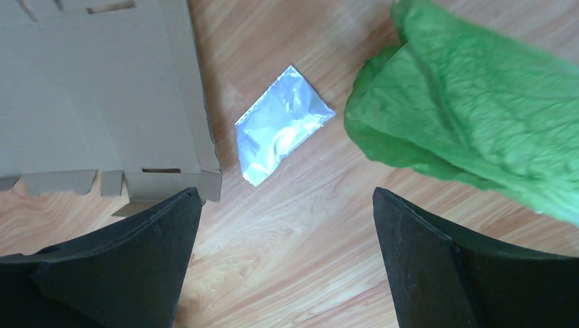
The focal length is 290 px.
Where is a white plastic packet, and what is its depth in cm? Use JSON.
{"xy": [290, 112], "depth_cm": 22.0}
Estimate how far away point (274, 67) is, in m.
0.211
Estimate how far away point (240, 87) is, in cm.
22.0
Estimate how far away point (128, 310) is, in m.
0.084
